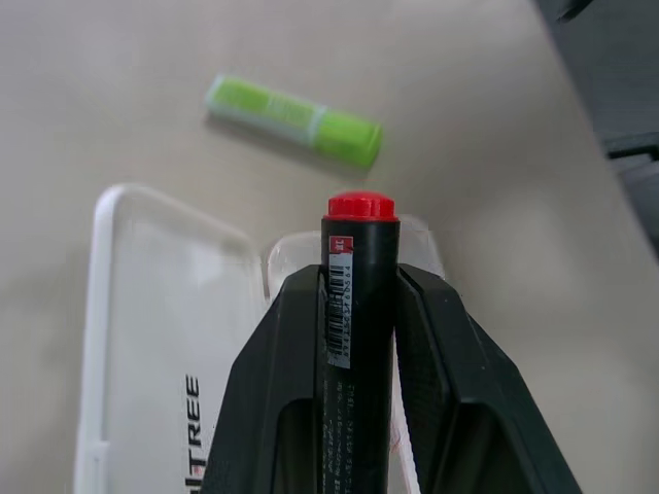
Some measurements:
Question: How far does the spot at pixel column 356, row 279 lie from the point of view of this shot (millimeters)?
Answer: roughly 90 mm

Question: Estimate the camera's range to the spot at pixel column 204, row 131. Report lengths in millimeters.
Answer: roughly 279 mm

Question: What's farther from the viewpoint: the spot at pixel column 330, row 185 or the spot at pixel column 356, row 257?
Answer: the spot at pixel column 330, row 185

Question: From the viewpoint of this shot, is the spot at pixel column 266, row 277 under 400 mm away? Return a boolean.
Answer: true

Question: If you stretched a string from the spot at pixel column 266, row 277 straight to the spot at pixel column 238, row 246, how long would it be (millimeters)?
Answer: roughly 24 mm

